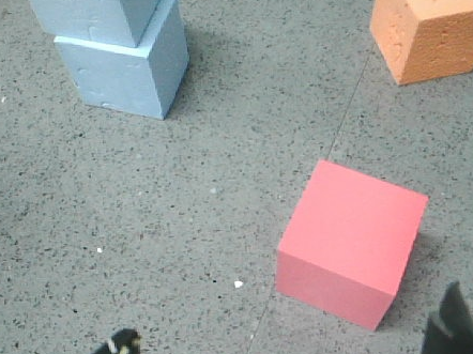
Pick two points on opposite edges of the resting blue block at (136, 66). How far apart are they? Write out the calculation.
True span ≈ 8.0 cm
Opposite edges: (78, 89), (186, 47)
Apparent span = √((186 - 78)² + (89 - 47)²) = 116 px
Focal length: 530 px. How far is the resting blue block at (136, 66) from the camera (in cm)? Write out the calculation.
Distance = focal length × true span / apparent span = 530 × 8.0 / 116 = 36.6 cm
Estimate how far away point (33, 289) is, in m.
0.313
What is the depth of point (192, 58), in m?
0.402
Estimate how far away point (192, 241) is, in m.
0.328
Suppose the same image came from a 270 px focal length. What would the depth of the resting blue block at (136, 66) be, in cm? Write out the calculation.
Distance = focal length × true span / apparent span = 270 × 8.0 / 116 = 18.6 cm
